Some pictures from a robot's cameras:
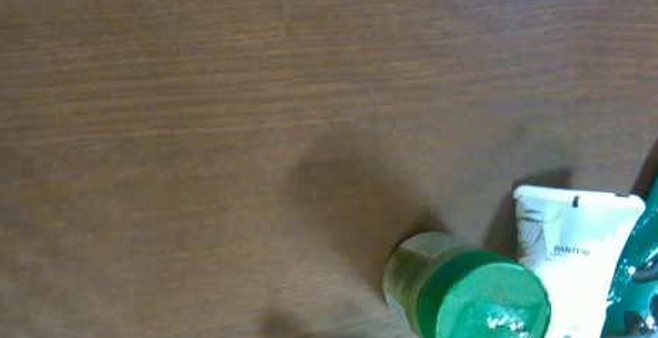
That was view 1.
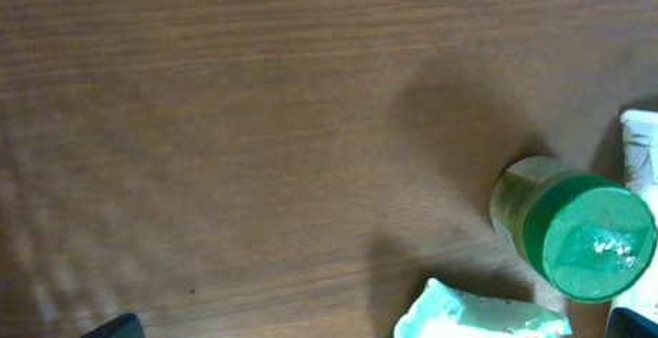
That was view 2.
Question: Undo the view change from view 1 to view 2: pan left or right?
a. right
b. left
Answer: a.

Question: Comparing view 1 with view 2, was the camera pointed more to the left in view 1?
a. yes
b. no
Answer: b.

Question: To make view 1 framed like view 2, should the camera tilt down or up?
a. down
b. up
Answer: a.

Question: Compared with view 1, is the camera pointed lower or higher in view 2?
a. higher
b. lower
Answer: b.

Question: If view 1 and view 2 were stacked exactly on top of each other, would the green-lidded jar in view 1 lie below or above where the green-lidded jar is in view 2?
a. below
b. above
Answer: a.

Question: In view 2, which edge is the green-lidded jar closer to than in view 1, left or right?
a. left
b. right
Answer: b.

